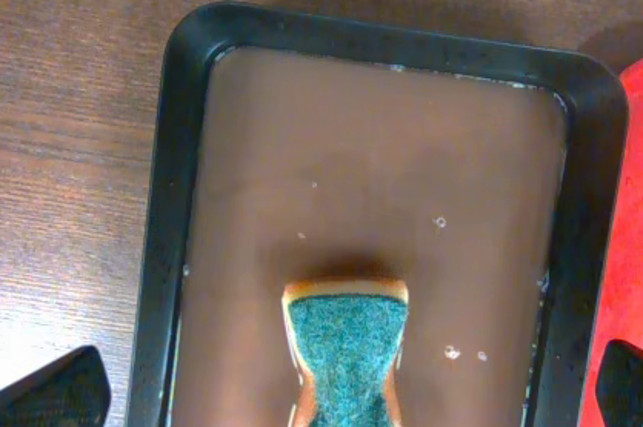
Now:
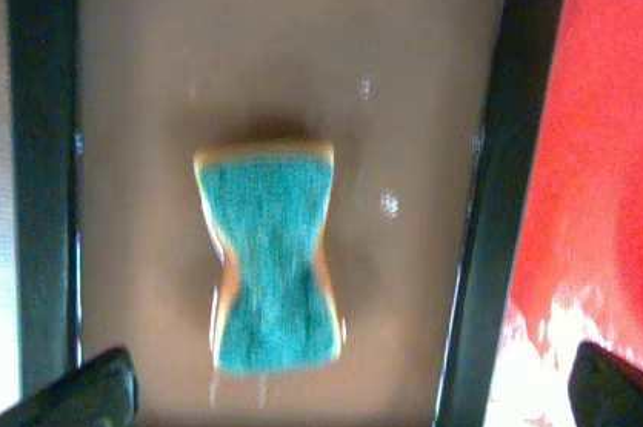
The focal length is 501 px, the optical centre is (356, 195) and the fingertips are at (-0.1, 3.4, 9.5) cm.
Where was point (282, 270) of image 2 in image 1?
[356, 399]
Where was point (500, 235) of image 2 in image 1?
[566, 376]
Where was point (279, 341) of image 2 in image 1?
out of view
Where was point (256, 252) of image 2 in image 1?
[334, 380]
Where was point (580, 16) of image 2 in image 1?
[638, 168]
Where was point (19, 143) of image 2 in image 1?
[145, 263]
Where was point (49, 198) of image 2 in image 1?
[161, 314]
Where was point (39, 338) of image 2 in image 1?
out of view
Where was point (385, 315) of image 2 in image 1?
out of view
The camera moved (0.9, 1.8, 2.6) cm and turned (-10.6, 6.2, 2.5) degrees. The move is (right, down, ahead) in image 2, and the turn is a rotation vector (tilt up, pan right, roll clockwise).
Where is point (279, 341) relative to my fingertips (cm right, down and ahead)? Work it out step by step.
In image 1: out of view, so can't triangulate
Depth by eye ≈ 20.1 cm
Right of the camera = (x − centre x) × depth ÷ focal length = (279 − 356) × 20.1 ÷ 501 = -3.1 cm
Down from the camera = (y − centre y) × depth ÷ focal length = (341 − 195) × 20.1 ÷ 501 = 5.9 cm
Offset = (right, down, depth) − fingertips = (-3.1, 5.9, 20.1) − (-0.1, 3.4, 9.5) = (-3.0, 2.5, 10.6) cm
If I closed now, would that point be between the fingertips? no
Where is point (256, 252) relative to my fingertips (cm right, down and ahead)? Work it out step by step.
In image 1: (334, 380)
Lens distortion: small
Corrected for the turn = (334, 380) rotated by (10.6, -6.2, -2.5) degrees = (287, 283)
Parallax in x = 287 − 256 = 31 px
Pixels from centre = 287 − 356 = -69 px
Depth = (focal length × move right − pixels from centre × move ahead) ÷ parallax = (501 × 0.9 − (-69) × 2.6) ÷ 31 = (450.9 − (-179.4)) ÷ 31 = 630.3 ÷ 31 = 20.3 cm
Right of the camera = (x − centre x) × depth ÷ focal length = (256 − 356) × 20.3 ÷ 501 = -4.1 cm
Down from the camera = (y − centre y) × depth ÷ focal length = (252 − 195) × 20.3 ÷ 501 = 2.3 cm
Offset = (right, down, depth) − fingertips = (-4.1, 2.3, 20.3) − (-0.1, 3.4, 9.5) = (-4.0, -1.1, 10.8) cm
If I closed now, would that point be between the fingertips? no
